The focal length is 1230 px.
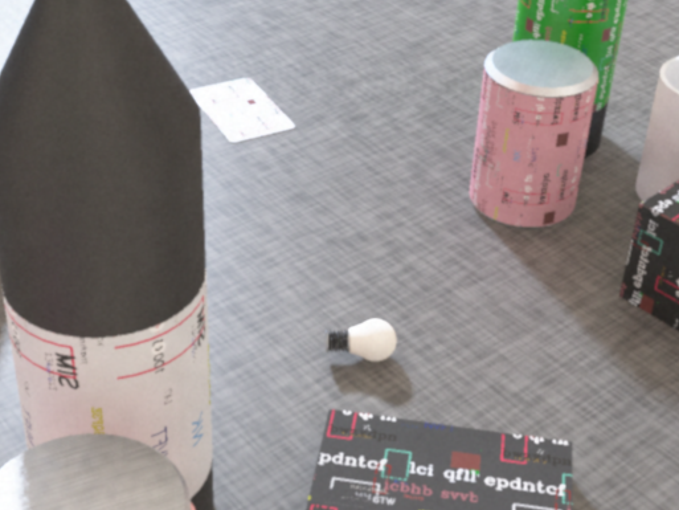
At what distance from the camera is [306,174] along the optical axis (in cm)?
88.6

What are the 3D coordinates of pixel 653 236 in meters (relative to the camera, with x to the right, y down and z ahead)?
(0.190, -0.011, 0.743)

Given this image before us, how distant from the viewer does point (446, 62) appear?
1.030 metres

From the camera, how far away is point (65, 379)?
20.25 inches

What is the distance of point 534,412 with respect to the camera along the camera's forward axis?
0.697m

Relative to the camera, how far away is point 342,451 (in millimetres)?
642

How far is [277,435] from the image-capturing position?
26.57 inches

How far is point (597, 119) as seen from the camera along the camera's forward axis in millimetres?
902

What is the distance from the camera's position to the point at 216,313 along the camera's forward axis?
0.756m

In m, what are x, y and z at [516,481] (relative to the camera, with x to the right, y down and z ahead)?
(0.091, 0.116, 0.629)

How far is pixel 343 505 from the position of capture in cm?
61.2

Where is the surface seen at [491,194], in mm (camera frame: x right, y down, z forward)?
(103, -41, 831)
